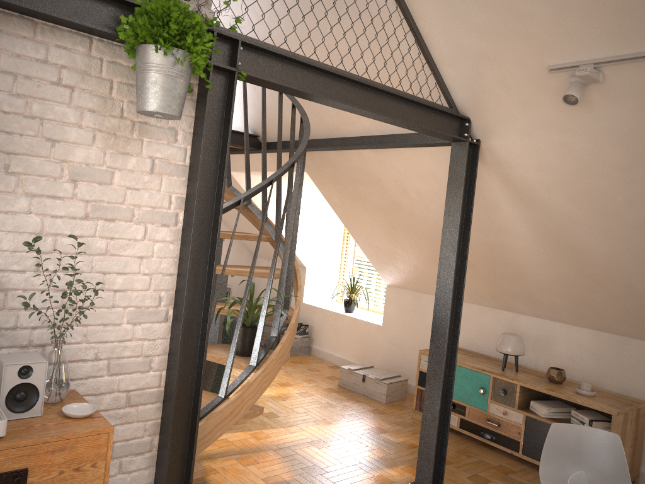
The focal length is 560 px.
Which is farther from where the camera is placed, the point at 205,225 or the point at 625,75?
the point at 625,75

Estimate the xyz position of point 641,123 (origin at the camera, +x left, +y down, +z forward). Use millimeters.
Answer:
(-1683, -498, 2944)

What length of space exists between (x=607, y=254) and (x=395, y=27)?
2.11m

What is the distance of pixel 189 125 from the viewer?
247 cm

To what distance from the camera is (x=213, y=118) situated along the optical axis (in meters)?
2.50

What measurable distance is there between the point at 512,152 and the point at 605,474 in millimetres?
1928

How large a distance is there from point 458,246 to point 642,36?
1652 mm

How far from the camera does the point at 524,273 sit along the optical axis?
15.0ft

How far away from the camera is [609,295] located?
416 cm

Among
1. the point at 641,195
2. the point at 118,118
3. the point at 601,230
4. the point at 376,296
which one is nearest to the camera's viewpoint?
the point at 118,118

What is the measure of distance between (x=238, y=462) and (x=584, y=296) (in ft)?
9.44

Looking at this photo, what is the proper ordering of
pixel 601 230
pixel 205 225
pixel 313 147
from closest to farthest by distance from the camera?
pixel 205 225, pixel 601 230, pixel 313 147

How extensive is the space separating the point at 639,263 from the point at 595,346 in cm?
116

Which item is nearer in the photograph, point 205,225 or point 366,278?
point 205,225

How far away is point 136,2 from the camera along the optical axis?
2.13m

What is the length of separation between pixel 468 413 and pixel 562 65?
306 cm

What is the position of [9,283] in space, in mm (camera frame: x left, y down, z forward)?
(1151, 239, 2050)

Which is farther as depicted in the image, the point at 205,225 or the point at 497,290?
the point at 497,290

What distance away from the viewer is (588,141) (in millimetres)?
3229

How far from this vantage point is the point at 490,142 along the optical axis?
3706mm

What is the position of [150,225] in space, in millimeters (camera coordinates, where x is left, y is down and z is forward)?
(734, 33, 2387)

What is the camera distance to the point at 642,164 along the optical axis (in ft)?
10.3

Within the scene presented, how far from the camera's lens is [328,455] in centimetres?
415
